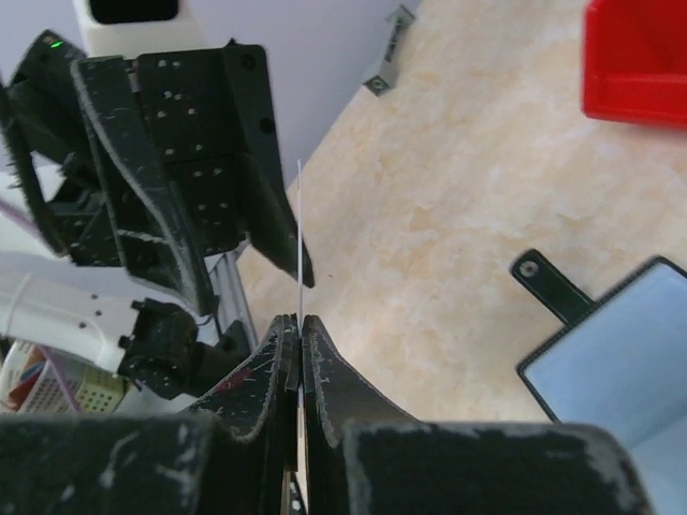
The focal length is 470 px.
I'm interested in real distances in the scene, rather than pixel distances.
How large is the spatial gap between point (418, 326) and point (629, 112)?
0.206 m

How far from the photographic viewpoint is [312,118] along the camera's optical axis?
2.441 ft

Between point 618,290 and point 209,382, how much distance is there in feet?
1.339

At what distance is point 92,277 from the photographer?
749 mm

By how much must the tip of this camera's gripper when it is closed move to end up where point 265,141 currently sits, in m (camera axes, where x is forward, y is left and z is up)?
(0.063, 0.022, 0.075)

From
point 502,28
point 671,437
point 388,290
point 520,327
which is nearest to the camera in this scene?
point 671,437

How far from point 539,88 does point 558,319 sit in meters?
0.215

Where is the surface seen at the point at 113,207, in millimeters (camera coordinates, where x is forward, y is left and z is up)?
(206, 106, 23)

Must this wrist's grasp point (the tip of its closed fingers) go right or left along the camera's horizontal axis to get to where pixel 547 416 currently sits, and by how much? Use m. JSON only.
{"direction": "right", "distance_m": 0.129}

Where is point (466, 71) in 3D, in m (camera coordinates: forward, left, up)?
(0.502, -0.129, 0.198)

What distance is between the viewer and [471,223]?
1.292 feet

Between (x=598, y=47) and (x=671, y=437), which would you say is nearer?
(x=671, y=437)

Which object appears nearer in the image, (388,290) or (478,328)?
(478,328)

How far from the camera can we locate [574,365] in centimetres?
26.8

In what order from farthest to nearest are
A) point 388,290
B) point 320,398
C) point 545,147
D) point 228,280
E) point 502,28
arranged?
point 228,280
point 502,28
point 388,290
point 545,147
point 320,398

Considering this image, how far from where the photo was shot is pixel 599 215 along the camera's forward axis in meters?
0.310

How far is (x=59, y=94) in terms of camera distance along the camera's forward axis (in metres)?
0.256

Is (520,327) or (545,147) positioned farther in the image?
(545,147)

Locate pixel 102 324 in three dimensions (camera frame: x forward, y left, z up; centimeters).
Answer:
(44.8, 24.2, -6.7)

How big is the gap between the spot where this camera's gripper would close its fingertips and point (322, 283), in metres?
0.378

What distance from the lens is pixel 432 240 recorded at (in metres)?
0.421

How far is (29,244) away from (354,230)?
0.317 metres

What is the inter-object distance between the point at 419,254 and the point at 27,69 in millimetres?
320

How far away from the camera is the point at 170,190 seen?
186 mm

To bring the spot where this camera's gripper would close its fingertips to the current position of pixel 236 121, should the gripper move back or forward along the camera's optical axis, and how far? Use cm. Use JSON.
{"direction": "forward", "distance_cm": 7.0}

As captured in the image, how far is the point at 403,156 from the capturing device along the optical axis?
20.58 inches

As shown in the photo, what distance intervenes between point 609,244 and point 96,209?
33.0 cm
